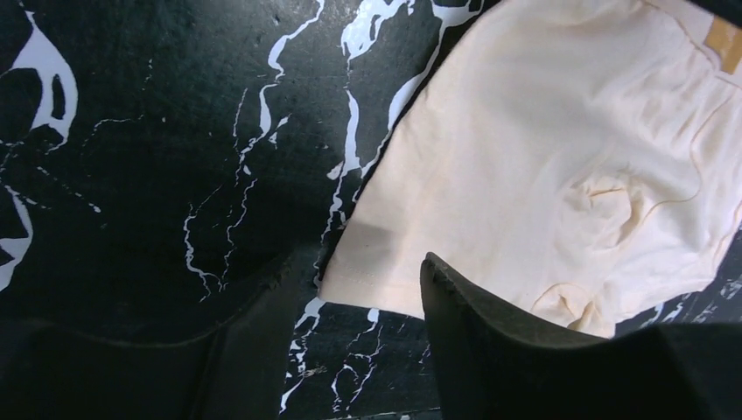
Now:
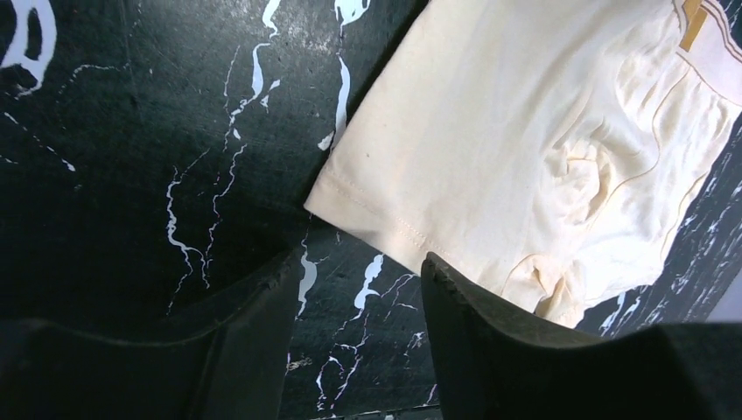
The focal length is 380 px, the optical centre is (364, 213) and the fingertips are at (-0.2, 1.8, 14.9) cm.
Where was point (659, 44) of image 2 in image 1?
[686, 80]
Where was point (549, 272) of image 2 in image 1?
[577, 298]
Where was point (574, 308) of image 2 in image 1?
[604, 328]
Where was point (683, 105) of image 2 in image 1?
[729, 125]
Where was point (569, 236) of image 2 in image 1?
[597, 262]
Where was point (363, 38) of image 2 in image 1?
[371, 70]
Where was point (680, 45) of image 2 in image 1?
[721, 70]
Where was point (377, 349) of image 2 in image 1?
[391, 358]
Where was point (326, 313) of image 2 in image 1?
[340, 327]
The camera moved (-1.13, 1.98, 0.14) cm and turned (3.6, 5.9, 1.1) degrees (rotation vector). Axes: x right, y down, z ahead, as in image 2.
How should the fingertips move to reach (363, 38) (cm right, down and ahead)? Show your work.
In image 1: (371, 70)
Lens distortion: small
Corrected for the turn = (371, 70) rotated by (-3.6, -5.9, -1.1) degrees = (330, 96)
Parallax in y = 96 − 38 = 58 px
Pixels from centre = 96 − 213 = -117 px
Depth = (focal length × move down − pixels from centre × move ahead) / parallax = (380 × 1.98 − (-117) × 0.14) / 58 = (752.4 − (-16.38)) / 58 = 768.78 / 58 = 13.3 cm
Right of the camera = (x − centre x) × depth / focal length = (363 − 364) × 13.3 / 380 = 0.0 cm
Down from the camera = (y − centre y) × depth / focal length = (38 − 213) × 13.3 / 380 = -6.1 cm
From the fingertips = (right, down, depth) − fingertips = (0.0, -6.1, 13.3) − (-0.2, 1.8, 14.9) = (0.2, -7.9, -1.6) cm
Is that point where the fingertips would close? no
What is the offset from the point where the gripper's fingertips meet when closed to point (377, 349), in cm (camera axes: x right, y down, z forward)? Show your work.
In image 1: (391, 358)
Lens distortion: small
Corrected for the turn = (391, 358) rotated by (-3.6, -5.9, -1.1) degrees = (355, 385)
Parallax in y = 385 − 349 = 36 px
Pixels from centre = 385 − 213 = 172 px
Depth = (focal length × move down − pixels from centre × move ahead) / parallax = (380 × 1.98 − 172 × 0.14) / 36 = (752.4 − 24.08) / 36 = 728.32 / 36 = 20.2 cm
Right of the camera = (x − centre x) × depth / focal length = (377 − 364) × 20.2 / 380 = 0.7 cm
Down from the camera = (y − centre y) × depth / focal length = (349 − 213) × 20.2 / 380 = 7.2 cm
From the fingertips = (right, down, depth) − fingertips = (0.7, 7.2, 20.2) − (-0.2, 1.8, 14.9) = (0.9, 5.4, 5.3) cm
Is that point where the fingertips would close? no
